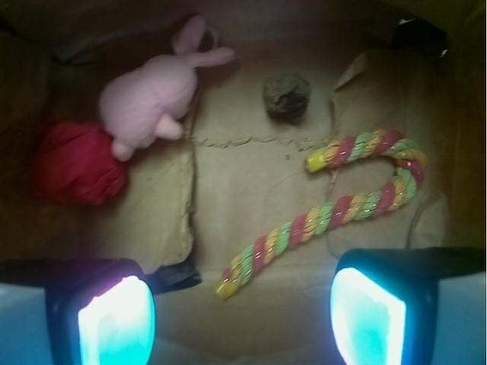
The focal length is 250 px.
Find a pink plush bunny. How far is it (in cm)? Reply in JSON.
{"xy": [148, 95], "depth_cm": 15.1}
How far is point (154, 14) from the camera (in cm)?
16.3
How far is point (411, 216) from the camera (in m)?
0.178
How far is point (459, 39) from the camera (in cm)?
12.4
